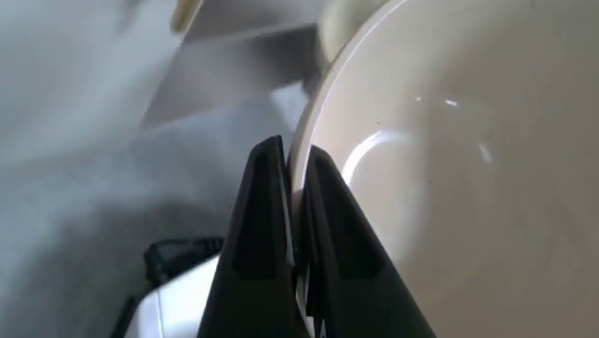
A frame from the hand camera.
The straight-line distance between the surface at (32, 324) and the surface at (341, 220) is 29 in.
Between the surface at (444, 322) and the surface at (32, 324), the more distant from the lens is the surface at (32, 324).
Between the surface at (341, 220) and the surface at (502, 224), the one lying at greater depth is the surface at (502, 224).
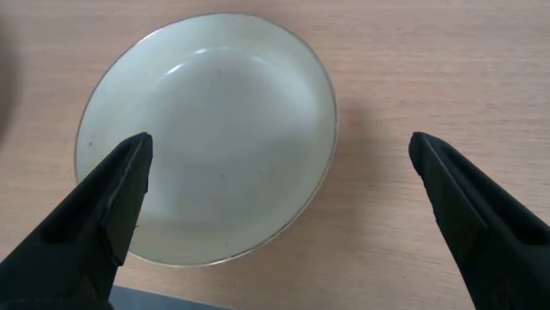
The straight-line distance between the surface at (251, 40) and the surface at (91, 136) is 4 in.
Between the surface at (229, 276) and the surface at (273, 73), the more distant from the lens is the surface at (273, 73).
Between the surface at (127, 287) and the surface at (251, 40), the one lying at greater depth is the surface at (251, 40).
